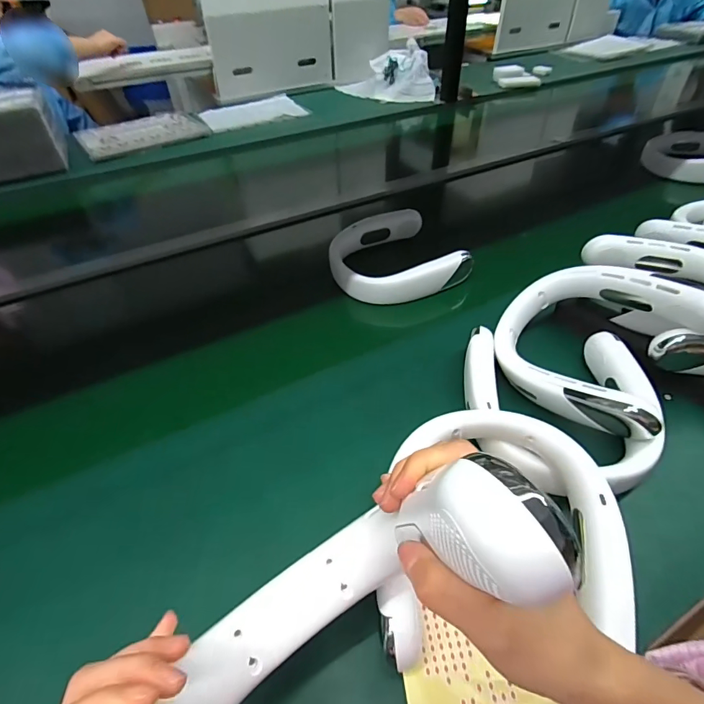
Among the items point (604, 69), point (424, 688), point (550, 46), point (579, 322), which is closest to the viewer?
point (424, 688)

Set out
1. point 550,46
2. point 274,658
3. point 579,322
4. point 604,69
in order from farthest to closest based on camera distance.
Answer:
point 550,46
point 604,69
point 579,322
point 274,658

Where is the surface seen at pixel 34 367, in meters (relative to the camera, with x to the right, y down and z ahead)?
(-1.179, 0.056, 1.577)

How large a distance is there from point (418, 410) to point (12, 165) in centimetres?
114.7

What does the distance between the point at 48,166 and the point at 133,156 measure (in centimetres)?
20.6

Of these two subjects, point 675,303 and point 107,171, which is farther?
point 107,171

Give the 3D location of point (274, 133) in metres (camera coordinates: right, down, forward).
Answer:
(-0.240, -0.680, 1.320)

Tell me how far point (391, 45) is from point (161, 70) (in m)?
0.826

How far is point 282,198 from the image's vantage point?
166.3 centimetres

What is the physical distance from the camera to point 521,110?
2.005 meters

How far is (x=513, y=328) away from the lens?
0.535 meters

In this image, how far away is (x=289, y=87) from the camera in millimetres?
1505

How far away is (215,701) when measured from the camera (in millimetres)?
222

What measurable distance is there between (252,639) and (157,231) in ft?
4.639

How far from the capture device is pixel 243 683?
0.241 metres

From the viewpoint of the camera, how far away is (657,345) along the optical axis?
1.517ft

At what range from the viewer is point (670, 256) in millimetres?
589

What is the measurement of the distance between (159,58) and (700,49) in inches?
90.99

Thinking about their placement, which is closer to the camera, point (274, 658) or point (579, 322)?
point (274, 658)

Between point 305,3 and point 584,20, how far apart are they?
1.369m

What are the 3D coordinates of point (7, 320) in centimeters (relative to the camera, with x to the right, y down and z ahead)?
(-120.0, -11.1, 147.9)

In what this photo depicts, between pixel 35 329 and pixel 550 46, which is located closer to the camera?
pixel 35 329

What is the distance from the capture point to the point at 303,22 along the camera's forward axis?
140.8 cm
